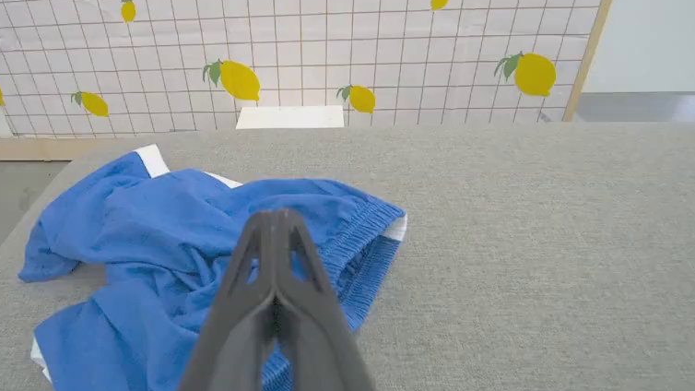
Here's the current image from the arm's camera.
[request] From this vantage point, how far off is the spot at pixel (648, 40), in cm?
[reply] 113.3
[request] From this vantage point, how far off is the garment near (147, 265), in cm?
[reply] 23.3
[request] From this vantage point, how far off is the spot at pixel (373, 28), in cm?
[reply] 87.2
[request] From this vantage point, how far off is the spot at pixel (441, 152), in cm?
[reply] 41.7
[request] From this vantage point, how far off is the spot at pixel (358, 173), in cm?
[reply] 38.4
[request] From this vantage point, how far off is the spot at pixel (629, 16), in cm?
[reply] 109.5
